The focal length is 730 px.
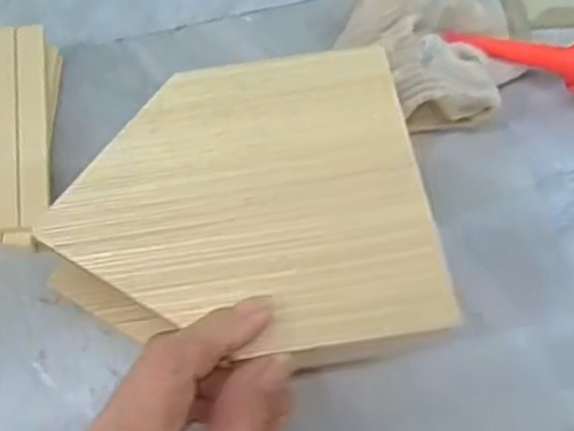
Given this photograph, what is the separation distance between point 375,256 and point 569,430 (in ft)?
0.486

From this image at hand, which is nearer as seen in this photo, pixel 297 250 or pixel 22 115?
pixel 297 250

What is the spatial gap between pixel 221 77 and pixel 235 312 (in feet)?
0.323

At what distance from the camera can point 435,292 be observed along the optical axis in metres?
0.297

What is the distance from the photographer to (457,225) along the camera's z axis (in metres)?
0.401

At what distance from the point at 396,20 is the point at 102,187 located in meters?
0.192

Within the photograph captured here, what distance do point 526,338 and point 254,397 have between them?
17.2 centimetres

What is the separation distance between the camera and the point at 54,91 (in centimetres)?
36.1

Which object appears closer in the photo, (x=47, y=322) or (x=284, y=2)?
(x=47, y=322)

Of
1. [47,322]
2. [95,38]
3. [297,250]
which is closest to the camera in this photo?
[297,250]

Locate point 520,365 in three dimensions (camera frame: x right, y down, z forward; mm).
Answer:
(105, 72, 382)

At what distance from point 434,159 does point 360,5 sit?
3.56 inches

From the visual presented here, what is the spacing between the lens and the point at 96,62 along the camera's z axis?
0.383m

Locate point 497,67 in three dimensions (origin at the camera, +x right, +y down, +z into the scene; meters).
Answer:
(0.100, -0.074, 0.416)

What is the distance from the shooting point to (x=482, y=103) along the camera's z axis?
15.16 inches

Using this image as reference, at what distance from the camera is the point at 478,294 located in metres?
0.390

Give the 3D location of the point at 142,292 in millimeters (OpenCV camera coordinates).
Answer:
(-54, 29, 269)

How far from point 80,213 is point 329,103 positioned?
0.360 feet

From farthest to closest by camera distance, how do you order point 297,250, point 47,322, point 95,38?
point 95,38 → point 47,322 → point 297,250

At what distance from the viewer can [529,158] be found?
1.395 feet

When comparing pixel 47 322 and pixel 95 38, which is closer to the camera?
pixel 47 322

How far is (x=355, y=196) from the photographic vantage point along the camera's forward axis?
0.303 m

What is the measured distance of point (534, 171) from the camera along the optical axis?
424 mm
